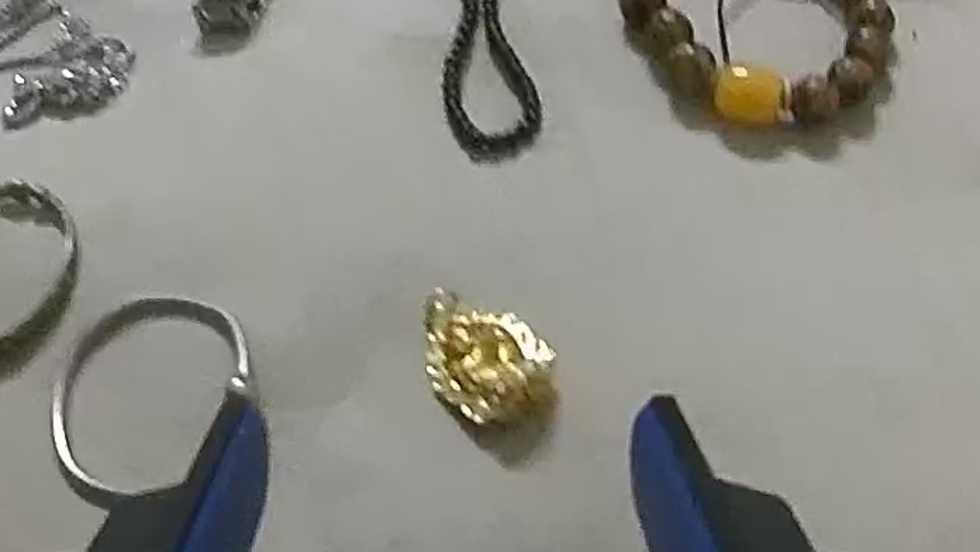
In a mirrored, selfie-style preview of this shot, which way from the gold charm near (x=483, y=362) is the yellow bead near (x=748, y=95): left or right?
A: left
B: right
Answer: A
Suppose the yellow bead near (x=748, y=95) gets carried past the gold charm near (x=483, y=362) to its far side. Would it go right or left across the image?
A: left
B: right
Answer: A
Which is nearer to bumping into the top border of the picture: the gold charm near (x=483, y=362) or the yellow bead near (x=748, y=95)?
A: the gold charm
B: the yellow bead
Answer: B
